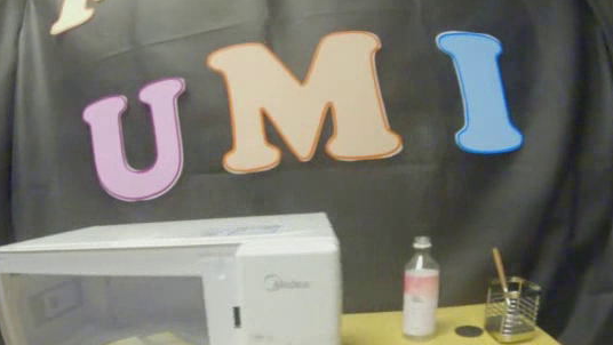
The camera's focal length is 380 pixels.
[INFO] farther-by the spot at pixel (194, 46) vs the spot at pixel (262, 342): 20.0 inches
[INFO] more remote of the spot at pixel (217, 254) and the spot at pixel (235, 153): the spot at pixel (235, 153)
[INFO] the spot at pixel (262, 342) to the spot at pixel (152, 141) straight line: 25.1 inches
